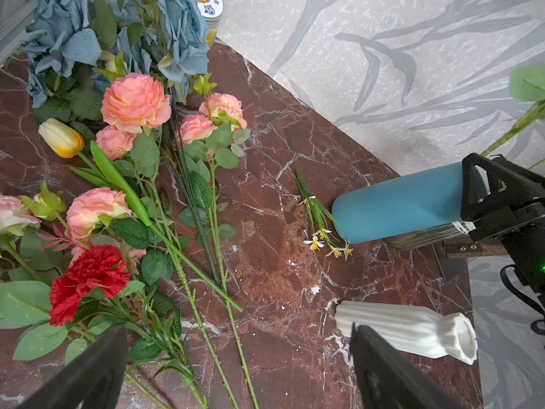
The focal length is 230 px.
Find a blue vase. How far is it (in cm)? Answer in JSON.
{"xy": [412, 202], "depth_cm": 35.3}
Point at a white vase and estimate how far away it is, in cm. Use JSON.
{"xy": [421, 332], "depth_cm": 30.5}
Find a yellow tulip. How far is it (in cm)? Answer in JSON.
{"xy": [61, 137], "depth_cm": 26.5}
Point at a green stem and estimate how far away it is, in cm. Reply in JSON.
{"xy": [135, 381], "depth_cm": 25.9}
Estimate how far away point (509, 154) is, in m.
0.540
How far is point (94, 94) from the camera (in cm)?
28.1
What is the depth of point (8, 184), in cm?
26.6
